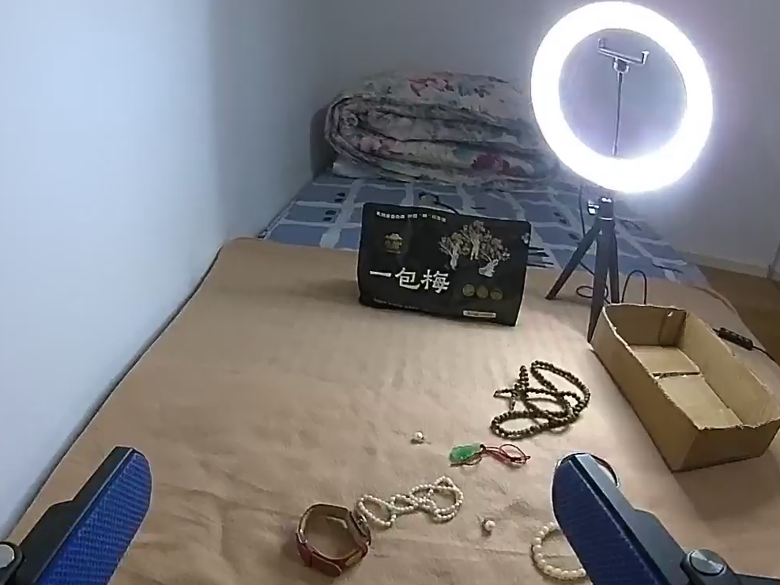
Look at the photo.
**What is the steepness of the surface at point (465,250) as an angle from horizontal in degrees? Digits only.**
78

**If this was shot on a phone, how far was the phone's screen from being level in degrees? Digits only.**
62

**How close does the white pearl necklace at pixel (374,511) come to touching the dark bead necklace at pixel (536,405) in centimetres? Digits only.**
9

